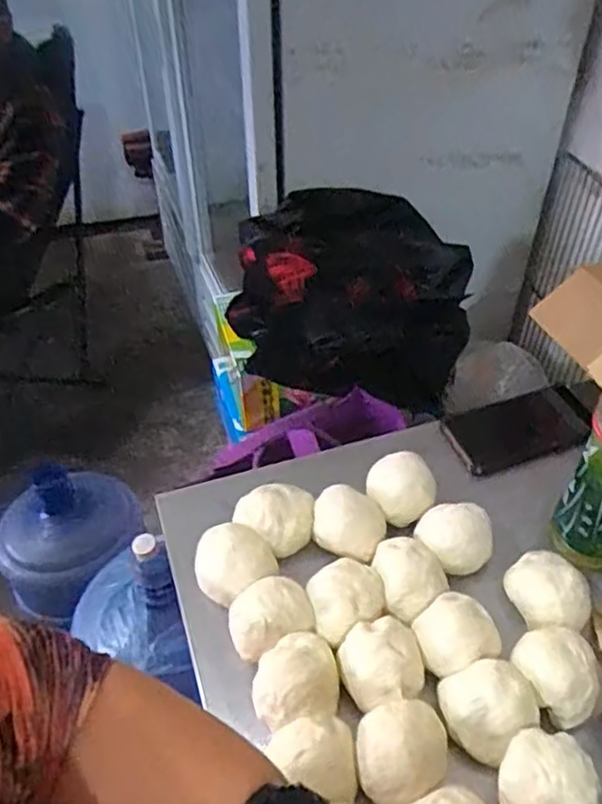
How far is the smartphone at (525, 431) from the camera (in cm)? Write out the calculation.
Edge pixels: (455, 450), (587, 410)
Actual size across the line of sight ≈ 15.0 cm
Size in pixels = sqrt((587 - 455)^2 + (450 - 410)^2) = 138 px
Focal length ≈ 680 px
Distance = focal length * actual size / size in pixels = 680 * 15.0 / 138 = 73.9 cm
